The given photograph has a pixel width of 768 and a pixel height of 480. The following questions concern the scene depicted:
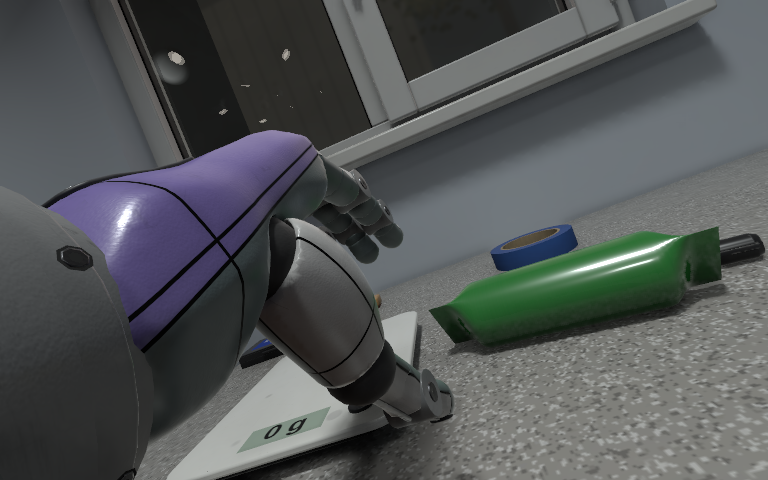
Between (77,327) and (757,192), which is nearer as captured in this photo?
(77,327)

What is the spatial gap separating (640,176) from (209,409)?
2.487 feet

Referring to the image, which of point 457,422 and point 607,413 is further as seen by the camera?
point 457,422

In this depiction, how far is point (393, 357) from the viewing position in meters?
0.12

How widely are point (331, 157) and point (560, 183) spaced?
0.42 m

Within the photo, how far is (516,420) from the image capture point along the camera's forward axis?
197 mm

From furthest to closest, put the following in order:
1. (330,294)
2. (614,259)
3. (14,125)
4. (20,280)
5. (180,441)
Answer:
(14,125)
(180,441)
(614,259)
(330,294)
(20,280)

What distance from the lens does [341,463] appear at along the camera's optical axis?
0.22 metres

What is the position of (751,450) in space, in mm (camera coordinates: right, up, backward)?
(127, -72, -132)

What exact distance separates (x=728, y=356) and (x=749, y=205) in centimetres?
30.6

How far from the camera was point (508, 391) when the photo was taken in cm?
22.6

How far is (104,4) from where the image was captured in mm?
861

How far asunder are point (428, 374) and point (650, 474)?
0.09 meters

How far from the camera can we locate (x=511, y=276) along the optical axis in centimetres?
28.3

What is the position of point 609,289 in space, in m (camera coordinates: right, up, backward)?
(0.144, -0.032, -0.244)

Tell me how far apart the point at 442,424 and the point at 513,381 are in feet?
0.17

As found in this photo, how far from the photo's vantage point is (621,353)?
21.9 centimetres

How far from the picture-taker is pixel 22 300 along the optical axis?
39 millimetres

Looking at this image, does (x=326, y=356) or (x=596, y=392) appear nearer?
(x=326, y=356)

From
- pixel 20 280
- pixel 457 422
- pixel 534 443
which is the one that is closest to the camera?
pixel 20 280

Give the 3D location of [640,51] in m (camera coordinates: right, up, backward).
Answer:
(0.443, 0.326, -0.660)

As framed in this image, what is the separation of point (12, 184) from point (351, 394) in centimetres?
109.5

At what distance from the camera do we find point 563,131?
68.7cm
